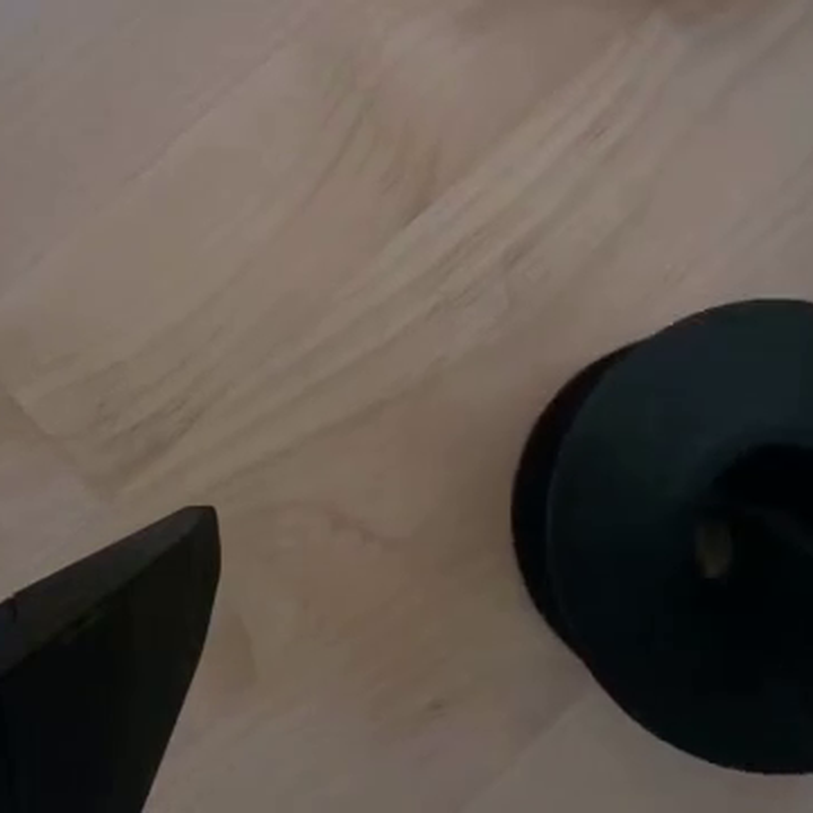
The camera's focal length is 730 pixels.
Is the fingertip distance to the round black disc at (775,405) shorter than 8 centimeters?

yes

